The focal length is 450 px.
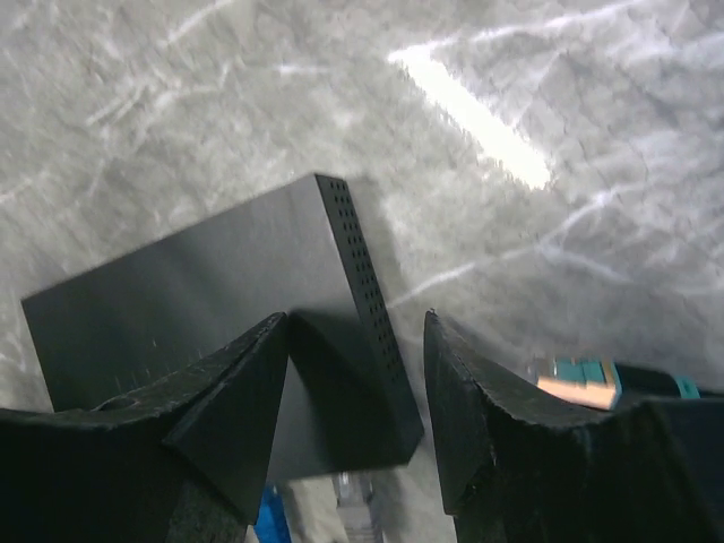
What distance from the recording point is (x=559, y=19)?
0.14 metres

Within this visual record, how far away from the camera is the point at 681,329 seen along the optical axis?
13.4 centimetres

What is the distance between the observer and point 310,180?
5.68 inches

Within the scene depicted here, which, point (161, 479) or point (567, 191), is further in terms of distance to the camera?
point (567, 191)

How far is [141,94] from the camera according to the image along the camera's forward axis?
0.20m

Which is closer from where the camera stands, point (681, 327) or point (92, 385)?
point (681, 327)

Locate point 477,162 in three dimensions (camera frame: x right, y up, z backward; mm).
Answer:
(36, 36, -150)

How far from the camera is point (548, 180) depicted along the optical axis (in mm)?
143

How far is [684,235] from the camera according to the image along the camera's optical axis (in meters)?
0.13

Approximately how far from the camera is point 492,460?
0.06m

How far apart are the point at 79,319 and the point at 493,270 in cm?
17.1

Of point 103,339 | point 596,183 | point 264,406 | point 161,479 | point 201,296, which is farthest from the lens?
point 103,339

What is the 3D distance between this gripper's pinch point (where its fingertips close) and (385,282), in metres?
0.02

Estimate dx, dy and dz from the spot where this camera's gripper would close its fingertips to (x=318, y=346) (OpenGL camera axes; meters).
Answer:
(-0.012, -0.008, 0.000)

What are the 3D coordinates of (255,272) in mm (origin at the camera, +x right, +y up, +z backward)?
(-40, -1, -155)

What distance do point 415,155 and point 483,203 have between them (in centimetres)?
2.9

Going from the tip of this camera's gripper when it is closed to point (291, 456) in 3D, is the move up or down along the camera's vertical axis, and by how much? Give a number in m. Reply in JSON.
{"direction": "down", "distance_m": 0.048}

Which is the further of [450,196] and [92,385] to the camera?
[92,385]

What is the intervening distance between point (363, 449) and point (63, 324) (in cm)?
14.3

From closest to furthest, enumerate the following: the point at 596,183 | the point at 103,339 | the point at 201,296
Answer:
the point at 596,183
the point at 201,296
the point at 103,339

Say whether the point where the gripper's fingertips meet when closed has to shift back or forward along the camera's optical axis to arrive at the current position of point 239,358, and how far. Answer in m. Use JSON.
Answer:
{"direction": "back", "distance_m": 0.047}

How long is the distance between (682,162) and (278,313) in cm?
13.0

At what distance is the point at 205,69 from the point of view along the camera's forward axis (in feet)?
0.60

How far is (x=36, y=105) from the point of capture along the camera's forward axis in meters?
0.22

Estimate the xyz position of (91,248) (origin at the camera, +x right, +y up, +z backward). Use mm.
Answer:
(-137, 10, -216)

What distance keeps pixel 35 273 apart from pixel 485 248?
230 millimetres

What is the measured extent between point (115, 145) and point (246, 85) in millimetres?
75
